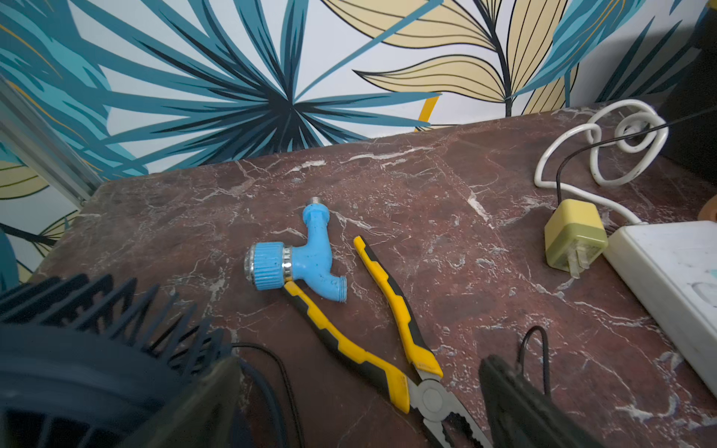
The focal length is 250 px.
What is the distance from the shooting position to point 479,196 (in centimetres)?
28.6

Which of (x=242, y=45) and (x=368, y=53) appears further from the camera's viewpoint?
(x=368, y=53)

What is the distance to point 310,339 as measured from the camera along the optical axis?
0.196 m

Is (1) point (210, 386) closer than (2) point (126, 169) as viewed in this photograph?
Yes

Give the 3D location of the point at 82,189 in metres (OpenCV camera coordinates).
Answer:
(-0.385, -0.044, 0.351)

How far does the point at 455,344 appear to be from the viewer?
0.188 metres

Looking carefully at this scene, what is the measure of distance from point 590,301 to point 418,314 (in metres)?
0.140

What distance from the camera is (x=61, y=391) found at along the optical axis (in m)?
0.066

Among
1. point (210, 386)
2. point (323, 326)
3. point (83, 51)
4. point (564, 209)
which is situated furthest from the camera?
point (83, 51)

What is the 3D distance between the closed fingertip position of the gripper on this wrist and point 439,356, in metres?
0.114

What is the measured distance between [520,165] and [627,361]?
8.40 inches

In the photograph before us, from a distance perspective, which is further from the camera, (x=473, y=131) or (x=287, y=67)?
(x=473, y=131)

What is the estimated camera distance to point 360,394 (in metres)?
0.171

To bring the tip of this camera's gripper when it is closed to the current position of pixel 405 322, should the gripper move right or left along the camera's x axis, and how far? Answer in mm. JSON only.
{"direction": "right", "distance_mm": 35}

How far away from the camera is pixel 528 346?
18.5 centimetres

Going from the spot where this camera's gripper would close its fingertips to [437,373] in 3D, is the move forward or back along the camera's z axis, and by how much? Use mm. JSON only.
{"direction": "forward", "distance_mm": 67}

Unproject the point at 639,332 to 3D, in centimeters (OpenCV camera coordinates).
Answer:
(20.9, 7.6, 18.6)

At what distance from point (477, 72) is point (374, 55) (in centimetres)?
16.0

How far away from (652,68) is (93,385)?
0.732 meters

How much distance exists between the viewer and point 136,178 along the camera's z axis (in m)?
0.348

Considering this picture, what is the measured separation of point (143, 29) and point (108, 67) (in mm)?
62

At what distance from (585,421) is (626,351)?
0.063 m

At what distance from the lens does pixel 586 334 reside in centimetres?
18.7

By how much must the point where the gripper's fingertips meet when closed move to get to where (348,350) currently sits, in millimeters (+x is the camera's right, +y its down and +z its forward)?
(-6, 32, 78)

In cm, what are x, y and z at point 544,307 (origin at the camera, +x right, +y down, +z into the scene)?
(15.1, 6.3, 20.2)

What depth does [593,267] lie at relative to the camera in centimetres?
22.2

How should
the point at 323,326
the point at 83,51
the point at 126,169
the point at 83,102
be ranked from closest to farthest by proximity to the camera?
the point at 323,326 → the point at 83,51 → the point at 83,102 → the point at 126,169
